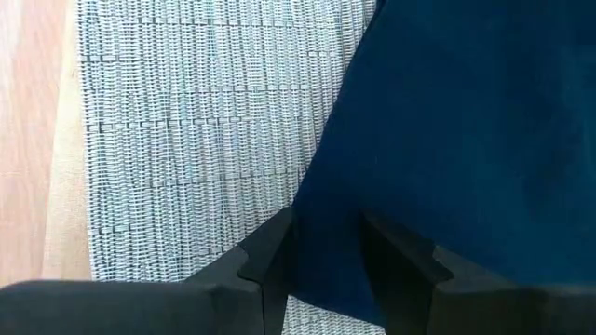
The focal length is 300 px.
What's the camera's distance to the point at (547, 193)? Reply in plain English.
Answer: 12.7 centimetres.
distance camera the point at (566, 213)
Reply in plain English.
Answer: 12.7 centimetres.
How far away from the viewer does the point at (466, 68) sit? Reply in plain English.
Answer: Roughly 12.1 centimetres.
Given 8.7 centimetres, is the point at (494, 38) nearer the camera than that?
Answer: No
In this image, is the point at (442, 140) over 5.6 centimetres away from the camera?
Answer: Yes
